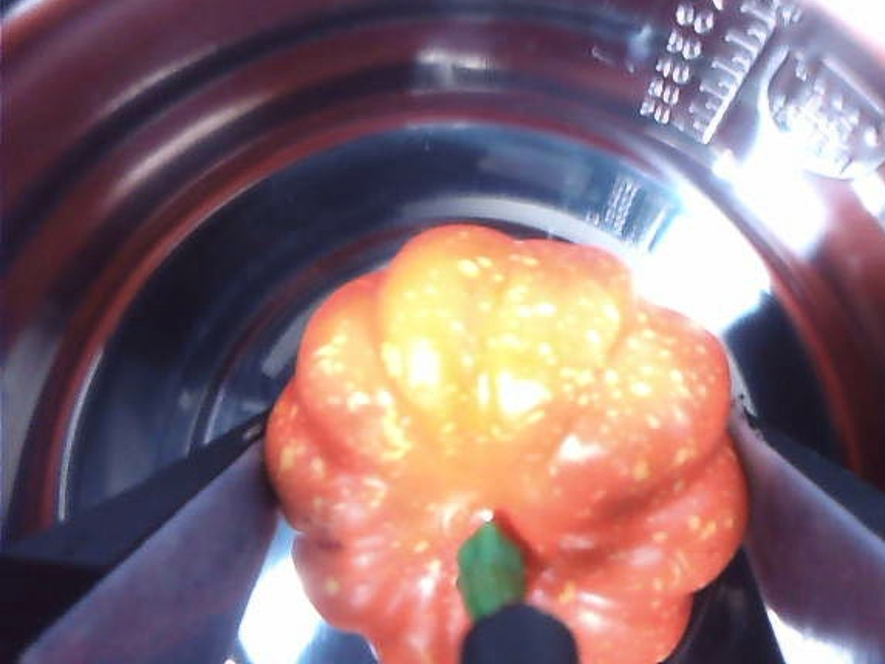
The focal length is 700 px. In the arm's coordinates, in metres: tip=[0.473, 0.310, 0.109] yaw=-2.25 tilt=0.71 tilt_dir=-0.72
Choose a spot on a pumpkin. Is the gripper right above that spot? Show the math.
Pumpkin: pixel (505, 446)
Going straight down, the gripper lands at: (506, 425)
Offset right in the image ≈ -0.002 m
Offset up in the image ≈ -0.008 m
Image right, in the arm's axes = (cos(yaw), sin(yaw)) = (cos(-2.25), sin(-2.25)) = (-0.628, -0.778)
Image up, in the arm's axes = (-sin(yaw), cos(yaw)) = (0.778, -0.628)
Move = offset right × image right + offset up × image up = -0.002 × (-0.628, -0.778) + (-0.008) × (0.778, -0.628) = (-0.005, 0.007) m
Goal = tip + move = (0.473, 0.310) + (-0.005, 0.007) = (0.468, 0.317) m
Length of the move = √((-0.005)² + 0.007²) = 0.009 m
Lined up (within 0.02 m)? 0.009 < 0.02, so yes
